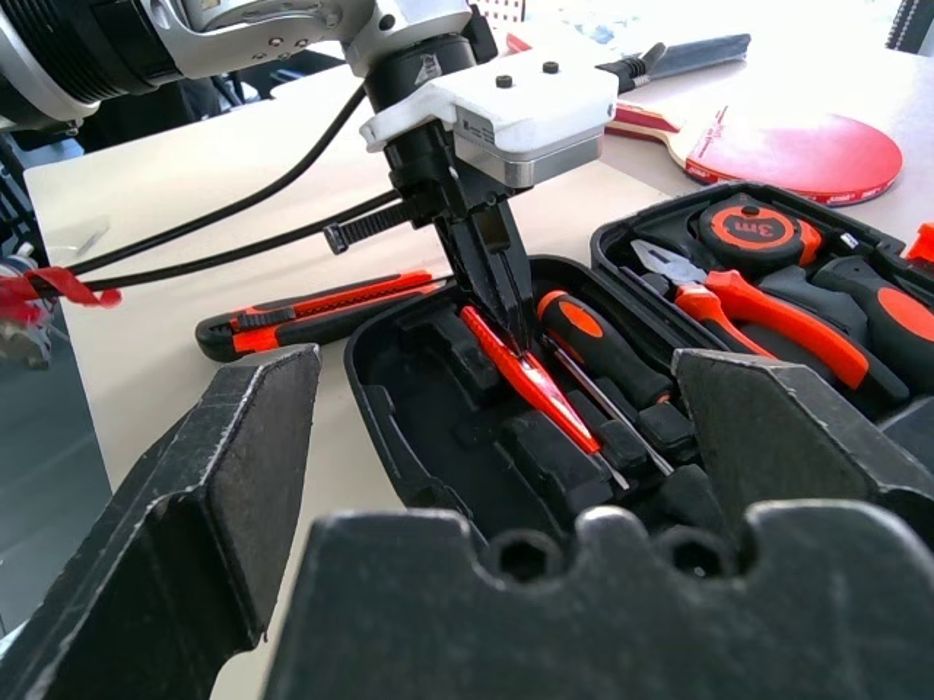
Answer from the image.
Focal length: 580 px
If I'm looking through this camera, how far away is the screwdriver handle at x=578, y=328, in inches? around 10.5 in
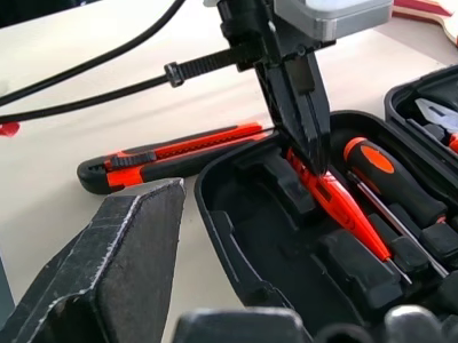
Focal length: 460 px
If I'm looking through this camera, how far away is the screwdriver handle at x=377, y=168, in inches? around 10.7 in
